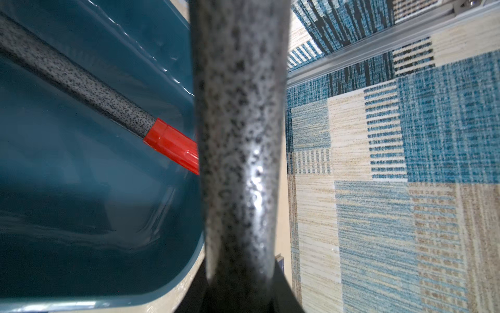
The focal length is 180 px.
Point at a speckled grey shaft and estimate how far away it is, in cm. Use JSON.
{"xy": [99, 95], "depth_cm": 13.3}
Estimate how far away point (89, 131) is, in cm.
18.2
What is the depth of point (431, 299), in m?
0.339
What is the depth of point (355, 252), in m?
0.425
